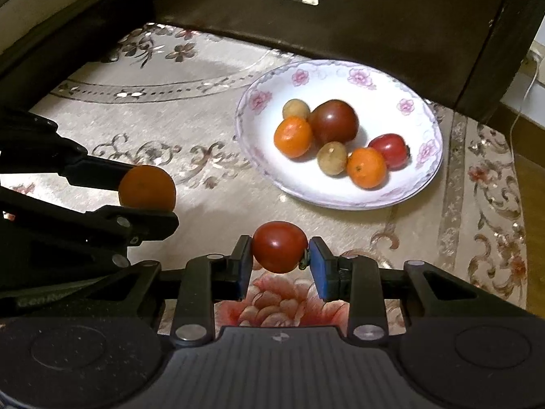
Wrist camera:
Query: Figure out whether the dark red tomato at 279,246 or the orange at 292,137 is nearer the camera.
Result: The dark red tomato
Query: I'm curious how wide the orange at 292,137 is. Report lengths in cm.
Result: 3.1 centimeters
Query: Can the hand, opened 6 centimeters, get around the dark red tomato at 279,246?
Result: Yep
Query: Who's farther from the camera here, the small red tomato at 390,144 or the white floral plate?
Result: The white floral plate
